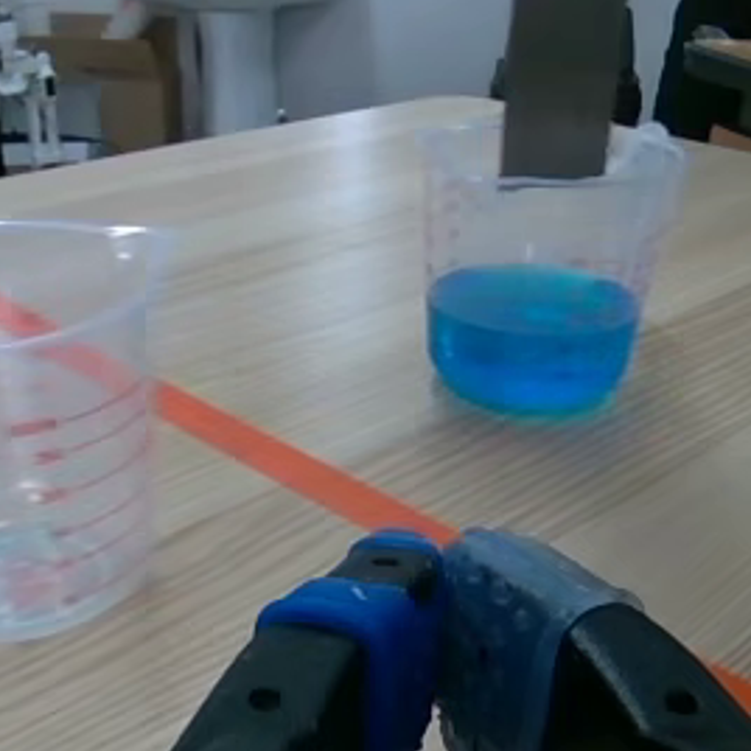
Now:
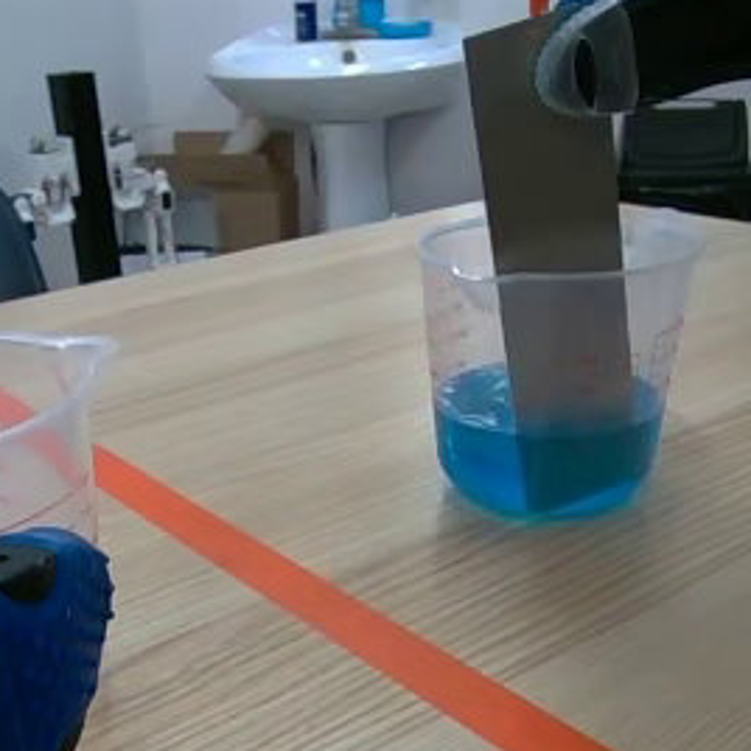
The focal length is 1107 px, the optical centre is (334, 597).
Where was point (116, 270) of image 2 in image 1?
[0, 158]
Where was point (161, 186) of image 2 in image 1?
[44, 70]
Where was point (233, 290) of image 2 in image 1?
[178, 184]
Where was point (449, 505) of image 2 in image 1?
[438, 399]
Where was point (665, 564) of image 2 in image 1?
[643, 456]
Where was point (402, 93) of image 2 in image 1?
out of view
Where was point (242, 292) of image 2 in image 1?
[187, 187]
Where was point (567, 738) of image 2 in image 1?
hidden
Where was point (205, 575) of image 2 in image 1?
[219, 463]
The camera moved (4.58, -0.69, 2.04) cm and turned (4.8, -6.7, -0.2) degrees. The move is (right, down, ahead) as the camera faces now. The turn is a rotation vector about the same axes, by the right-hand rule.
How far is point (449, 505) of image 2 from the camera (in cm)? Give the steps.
Same point in image 1: (438, 399)
Lens distortion: small
With the camera's turn undone = (438, 399) rotated by (-4.8, 6.7, 0.2) degrees = (569, 492)
Disparity in x = 569 - 449 = 120 px
Pixels from centre = 569 - 334 = 235 px
Depth = (focal length * move right - pixels from centre * move ahead) / disparity = (1107 * 4.58 - 235 * 2.04) / 120 = (5070.06 - 479.4) / 120 = 4590.66 / 120 = 38.3 cm
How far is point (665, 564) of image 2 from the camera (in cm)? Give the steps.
Same point in image 1: (643, 456)
Lens distortion: small
With the camera's turn undone = (643, 456) rotated by (-4.8, 6.7, 0.2) degrees = (785, 547)
Disparity in x = 785 - 665 = 120 px
Pixels from centre = 785 - 334 = 451 px
Depth = (focal length * move right - pixels from centre * move ahead) / disparity = (1107 * 4.58 - 451 * 2.04) / 120 = (5070.06 - 920.04) / 120 = 4150.02 / 120 = 34.6 cm
